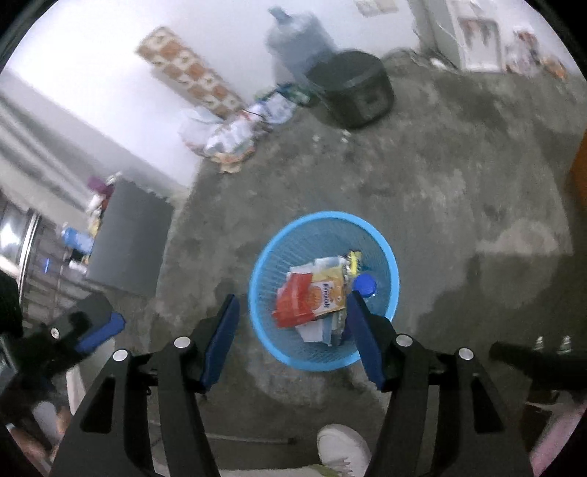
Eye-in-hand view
more remote of the point at <150, 311> and the point at <417, 332> = The point at <150, 311>
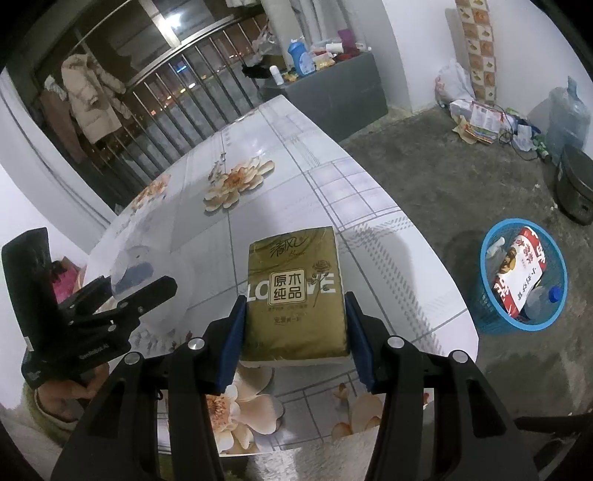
more remote of the point at <365, 327> and the point at <430, 151> = The point at <430, 151>
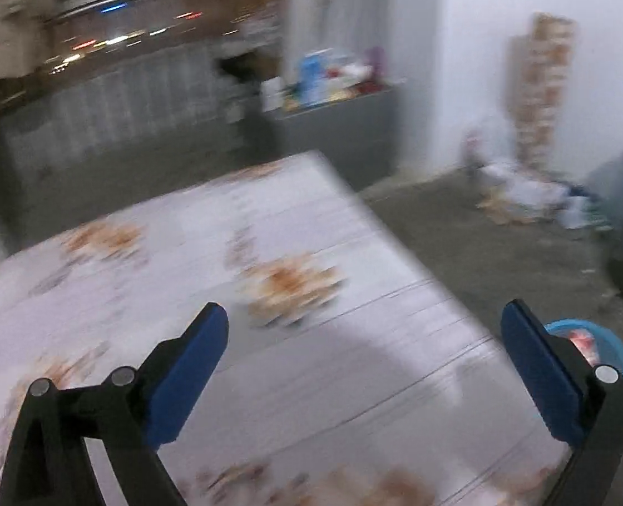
more remote of the point at <267, 3> and the point at <446, 204> = The point at <267, 3>
